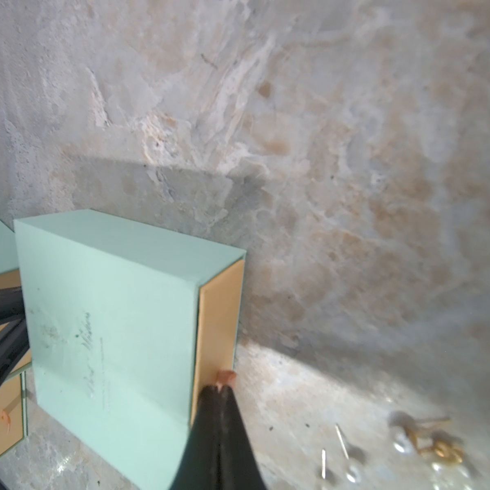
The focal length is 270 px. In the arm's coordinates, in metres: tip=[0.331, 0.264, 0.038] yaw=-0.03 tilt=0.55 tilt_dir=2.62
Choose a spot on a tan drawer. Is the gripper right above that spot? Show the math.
Tan drawer: at (217, 323)
Going straight down, the gripper lands at: (250, 362)
Offset right in the image ≈ -0.003 m
Offset up in the image ≈ 0.026 m
Image right, in the arm's axes = (cos(yaw), sin(yaw)) = (cos(-0.03), sin(-0.03)) = (1.000, -0.030)
Image up, in the arm's axes = (-sin(yaw), cos(yaw)) = (0.030, 1.000)
Move = offset right × image right + offset up × image up = -0.003 × (1.000, -0.030) + 0.026 × (0.030, 1.000) = (-0.002, 0.026) m
Target = tip + move = (0.331, 0.264) + (-0.002, 0.026) = (0.329, 0.290) m
Length of the move = √((-0.002)² + 0.026²) = 0.026 m
Lined up (within 0.02 m)? 0.026 ≥ 0.02, so no
